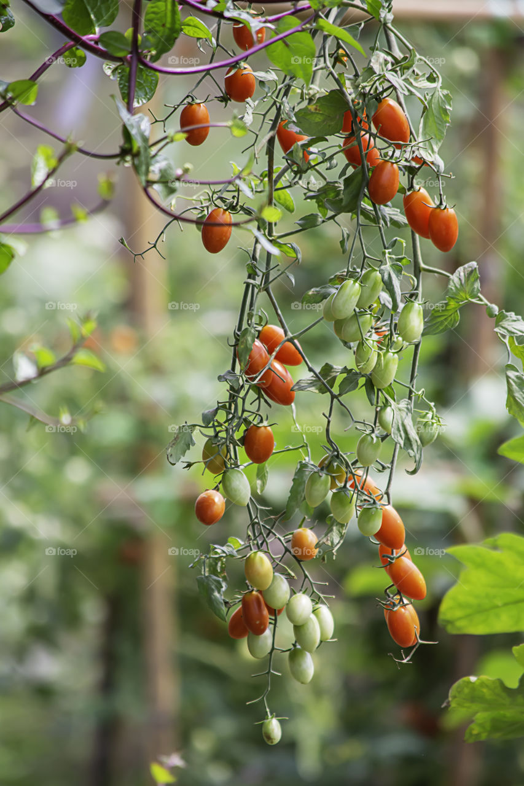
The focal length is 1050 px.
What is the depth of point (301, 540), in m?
0.83
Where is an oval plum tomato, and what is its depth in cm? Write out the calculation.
Position in the image: (419, 211)
Edges: (415, 191), (422, 236)
Apparent span = sqrt((422 - 415)**2 + (236 - 191)**2) = 46 px
True span ~ 3.6 cm
Distance = focal length * true span / apparent span = 1050 * 3.6 / 46 = 82.2 cm
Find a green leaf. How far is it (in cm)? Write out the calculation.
Position in the image: (293, 51)
Edges: (282, 19), (307, 84)
Apparent span = sqrt((307 - 282)**2 + (84 - 19)**2) = 70 px
True span ~ 5.0 cm
Distance = focal length * true span / apparent span = 1050 * 5.0 / 70 = 75.0 cm
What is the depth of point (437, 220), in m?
0.81
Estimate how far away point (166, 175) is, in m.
0.72
